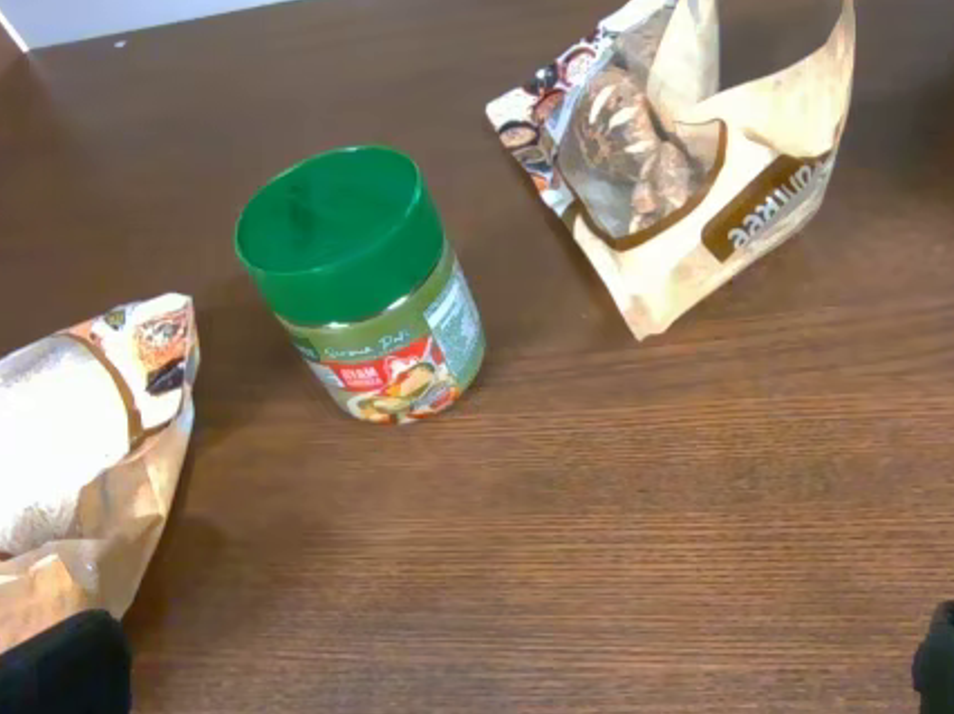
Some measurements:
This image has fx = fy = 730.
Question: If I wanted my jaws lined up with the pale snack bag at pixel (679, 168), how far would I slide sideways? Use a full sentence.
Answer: Measured left/right from the fingertips, the pale snack bag at pixel (679, 168) sits 5.1 centimetres right.

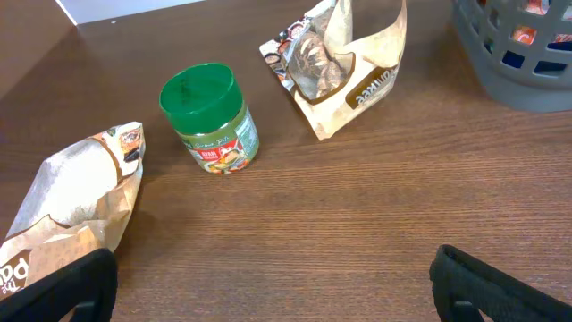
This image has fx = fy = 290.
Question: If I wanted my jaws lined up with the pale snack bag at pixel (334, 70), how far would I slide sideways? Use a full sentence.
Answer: Measured left/right from the fingertips, the pale snack bag at pixel (334, 70) sits 4.9 centimetres right.

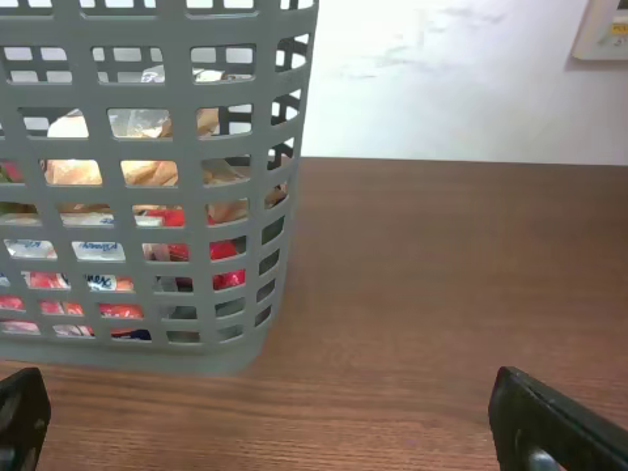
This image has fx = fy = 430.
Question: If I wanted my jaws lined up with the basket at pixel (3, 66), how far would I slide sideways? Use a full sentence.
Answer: Measured left/right from the fingertips, the basket at pixel (3, 66) sits 10.3 centimetres left.

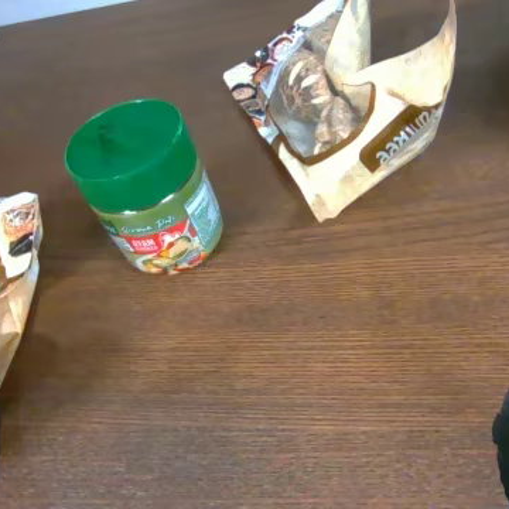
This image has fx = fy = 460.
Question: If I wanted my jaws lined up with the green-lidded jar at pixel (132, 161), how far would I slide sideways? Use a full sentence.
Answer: Measured left/right from the fingertips, the green-lidded jar at pixel (132, 161) sits 6.7 centimetres left.

